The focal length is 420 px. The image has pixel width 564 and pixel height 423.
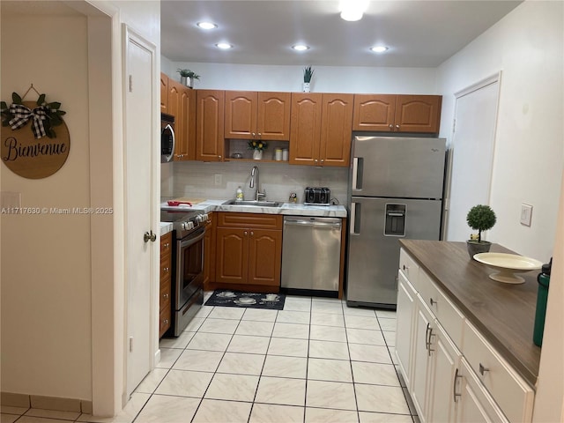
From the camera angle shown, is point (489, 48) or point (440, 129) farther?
point (440, 129)

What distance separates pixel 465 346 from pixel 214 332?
2250 millimetres

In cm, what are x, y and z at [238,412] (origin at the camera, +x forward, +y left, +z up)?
(235, 24, -112)

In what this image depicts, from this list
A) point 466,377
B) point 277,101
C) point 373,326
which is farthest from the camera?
point 277,101

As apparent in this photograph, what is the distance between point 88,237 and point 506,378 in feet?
6.35

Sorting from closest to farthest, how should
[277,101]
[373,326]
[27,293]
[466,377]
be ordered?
[466,377] < [27,293] < [373,326] < [277,101]

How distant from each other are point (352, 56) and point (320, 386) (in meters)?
3.10

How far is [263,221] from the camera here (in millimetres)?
4312

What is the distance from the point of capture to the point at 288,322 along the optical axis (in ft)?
12.1

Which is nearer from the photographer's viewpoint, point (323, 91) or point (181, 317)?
point (181, 317)

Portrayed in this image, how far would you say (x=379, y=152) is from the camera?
3.92 meters

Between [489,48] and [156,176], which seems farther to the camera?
[489,48]

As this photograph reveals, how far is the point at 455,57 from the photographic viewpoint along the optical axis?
391cm

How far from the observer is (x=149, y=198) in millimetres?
2568

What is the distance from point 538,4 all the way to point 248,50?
2.51 meters

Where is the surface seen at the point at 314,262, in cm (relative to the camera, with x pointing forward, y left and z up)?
(430, -33, -52)

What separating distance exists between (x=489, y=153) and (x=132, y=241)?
247 centimetres

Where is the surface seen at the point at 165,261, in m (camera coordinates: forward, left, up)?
(3.00, 0.83, -0.36)

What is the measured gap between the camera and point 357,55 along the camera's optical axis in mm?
4152

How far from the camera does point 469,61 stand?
3.52 m

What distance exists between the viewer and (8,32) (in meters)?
2.11

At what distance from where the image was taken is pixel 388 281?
13.4 feet

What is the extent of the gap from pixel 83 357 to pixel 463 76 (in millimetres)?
3570
